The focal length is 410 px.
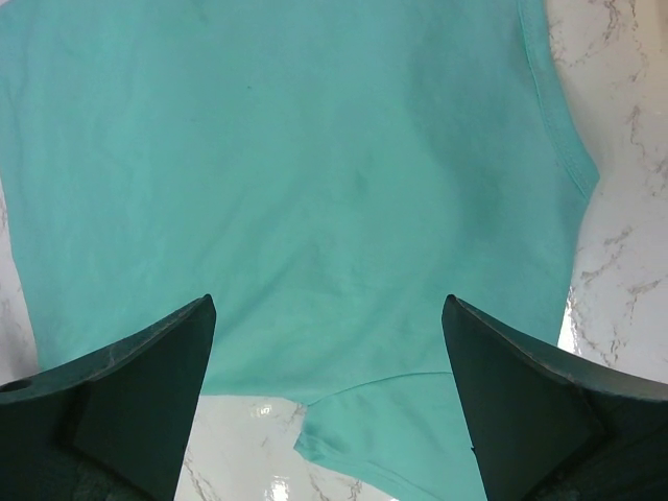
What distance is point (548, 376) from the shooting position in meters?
0.079

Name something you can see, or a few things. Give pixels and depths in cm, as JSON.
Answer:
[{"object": "teal cloth", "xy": [313, 157], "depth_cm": 32.1}, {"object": "sleeve", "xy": [418, 428], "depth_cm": 31.2}]

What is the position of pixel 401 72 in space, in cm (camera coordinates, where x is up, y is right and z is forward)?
(12.6, 4.9, 28.7)

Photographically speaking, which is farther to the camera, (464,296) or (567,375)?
(464,296)

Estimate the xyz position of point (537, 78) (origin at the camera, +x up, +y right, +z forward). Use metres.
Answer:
(0.109, 0.129, 0.254)

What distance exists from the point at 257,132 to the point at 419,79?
5.35 inches

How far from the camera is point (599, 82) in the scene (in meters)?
0.242

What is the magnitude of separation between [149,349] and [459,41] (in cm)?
27.0

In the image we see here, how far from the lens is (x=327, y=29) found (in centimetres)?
30.5

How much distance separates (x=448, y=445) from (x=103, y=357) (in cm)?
28.2

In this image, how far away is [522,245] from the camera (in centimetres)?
26.9

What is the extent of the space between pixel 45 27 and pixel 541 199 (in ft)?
1.661

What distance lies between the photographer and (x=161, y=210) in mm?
389

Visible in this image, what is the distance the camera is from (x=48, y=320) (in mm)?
478

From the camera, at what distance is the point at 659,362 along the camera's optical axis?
0.808 ft

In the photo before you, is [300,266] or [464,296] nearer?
[464,296]

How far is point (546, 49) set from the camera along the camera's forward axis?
0.251m

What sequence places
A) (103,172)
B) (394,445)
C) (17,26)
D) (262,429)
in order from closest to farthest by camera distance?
(394,445) < (262,429) < (103,172) < (17,26)
